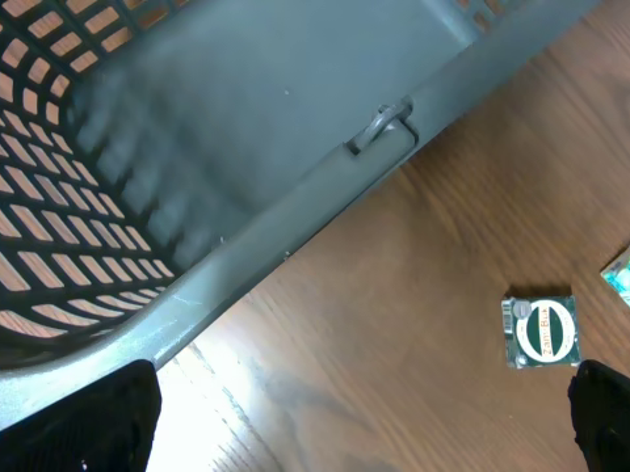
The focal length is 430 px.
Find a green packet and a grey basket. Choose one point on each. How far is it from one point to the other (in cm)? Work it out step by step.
Green packet: pixel (540, 319), depth ≈ 38.5 cm
Grey basket: pixel (150, 165), depth ≈ 38.9 cm
Offset in the image plane ≈ 38.2 cm
Depth offset = 38.9 - 38.5 = 0.4 cm
Straight-line distance = √(offset in the image plane² + depth offset²) = √(38.2² + 0.4²) = 38.2 cm
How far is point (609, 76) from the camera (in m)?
0.460
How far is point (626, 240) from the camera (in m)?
0.431
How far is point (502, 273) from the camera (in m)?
0.413
